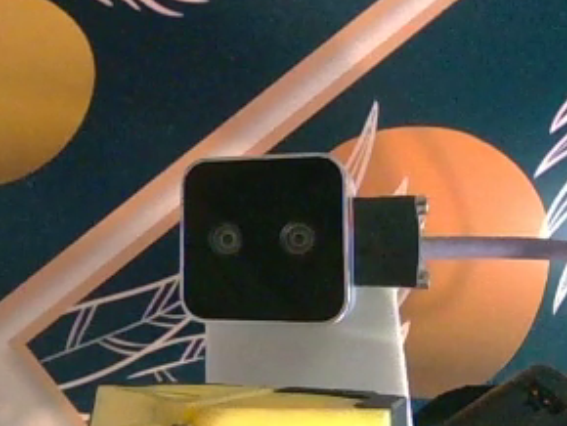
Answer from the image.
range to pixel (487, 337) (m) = 0.696
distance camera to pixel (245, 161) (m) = 0.196
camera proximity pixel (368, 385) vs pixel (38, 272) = pixel (368, 385)
